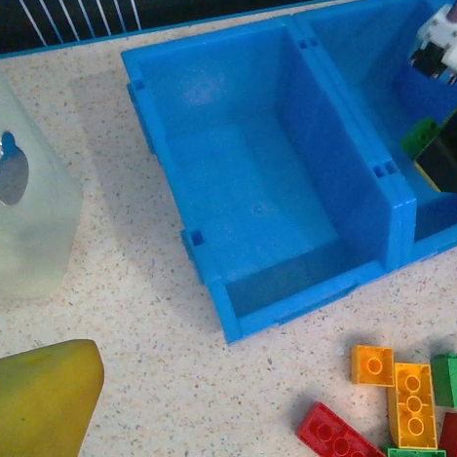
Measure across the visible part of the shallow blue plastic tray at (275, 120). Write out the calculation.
True size ≈ 24.0 cm
Edges: (302, 13), (412, 261)
Size in the image = √((412 - 302)² + (261 - 13)²) = 271 px
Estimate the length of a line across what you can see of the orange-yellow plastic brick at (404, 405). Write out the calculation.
True size ≈ 3.7 cm
Edges: (388, 407), (432, 404)
Size in the image = √((432 - 388)² + (407 - 404)²) = 44 px
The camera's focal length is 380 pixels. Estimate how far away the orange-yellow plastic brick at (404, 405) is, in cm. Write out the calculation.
Distance = focal length × true size / size in the image = 380 × 3.7 / 44 = 32.0 cm
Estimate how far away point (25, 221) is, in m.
0.27
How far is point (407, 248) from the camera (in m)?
0.31
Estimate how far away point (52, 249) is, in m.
0.31
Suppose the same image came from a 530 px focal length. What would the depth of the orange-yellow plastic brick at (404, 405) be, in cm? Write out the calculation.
Distance = focal length × true size / size in the image = 530 × 3.7 / 44 = 44.6 cm
